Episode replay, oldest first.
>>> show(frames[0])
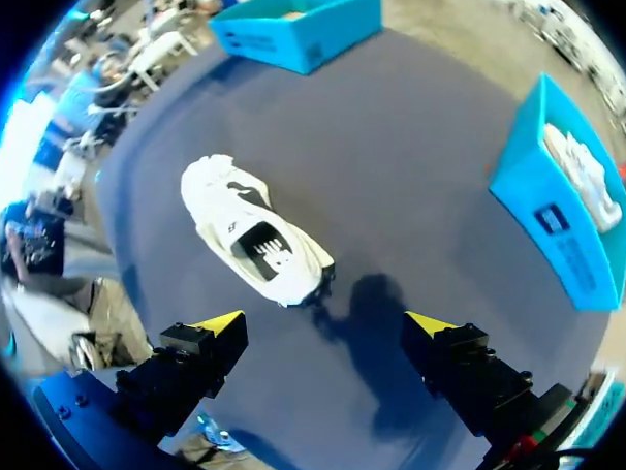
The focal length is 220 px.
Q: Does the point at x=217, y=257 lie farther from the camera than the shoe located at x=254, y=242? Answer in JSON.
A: {"answer": true}
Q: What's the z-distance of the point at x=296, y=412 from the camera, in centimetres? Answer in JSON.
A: {"answer_cm": 25.6}
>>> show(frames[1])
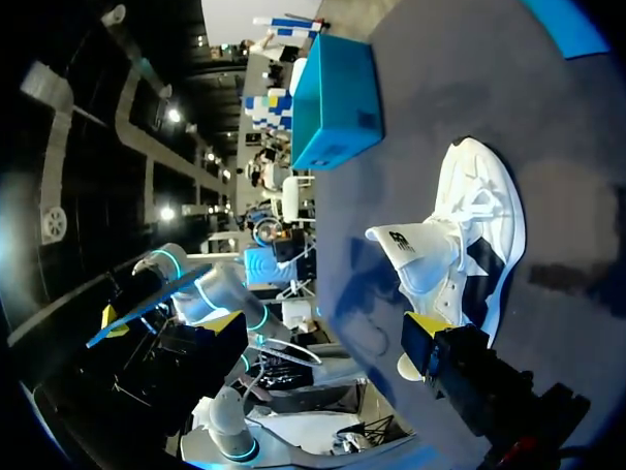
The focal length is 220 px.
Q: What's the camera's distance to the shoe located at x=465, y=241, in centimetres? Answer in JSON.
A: {"answer_cm": 16.5}
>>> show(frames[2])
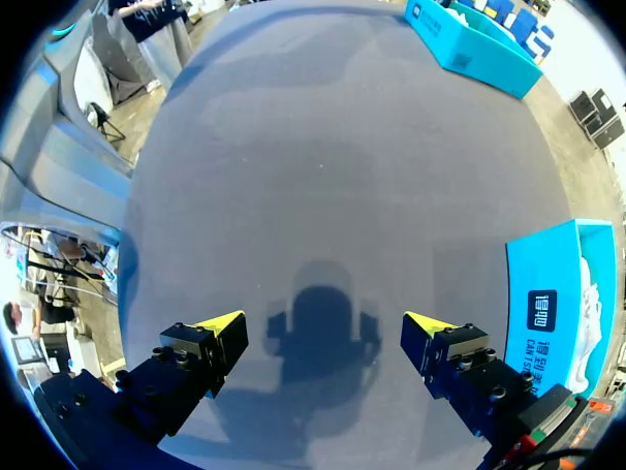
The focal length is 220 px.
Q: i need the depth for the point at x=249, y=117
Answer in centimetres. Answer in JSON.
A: {"answer_cm": 30.4}
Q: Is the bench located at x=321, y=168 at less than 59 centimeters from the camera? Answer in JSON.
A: {"answer": true}
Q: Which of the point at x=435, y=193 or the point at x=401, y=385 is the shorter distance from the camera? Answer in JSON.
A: {"answer": "point at x=401, y=385"}
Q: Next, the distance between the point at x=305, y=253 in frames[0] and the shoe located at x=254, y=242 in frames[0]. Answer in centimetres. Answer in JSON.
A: {"answer_cm": 8.5}
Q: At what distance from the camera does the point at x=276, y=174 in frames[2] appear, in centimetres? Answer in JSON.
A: {"answer_cm": 27.8}
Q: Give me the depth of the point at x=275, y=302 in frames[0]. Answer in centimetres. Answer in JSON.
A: {"answer_cm": 29.6}
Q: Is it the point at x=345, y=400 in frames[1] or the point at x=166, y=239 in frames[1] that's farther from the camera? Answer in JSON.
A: {"answer": "point at x=166, y=239 in frames[1]"}
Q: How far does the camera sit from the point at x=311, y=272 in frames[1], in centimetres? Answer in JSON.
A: {"answer_cm": 351.0}
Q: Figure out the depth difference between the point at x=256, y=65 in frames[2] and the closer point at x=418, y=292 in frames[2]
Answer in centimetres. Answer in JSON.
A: {"answer_cm": 10.3}
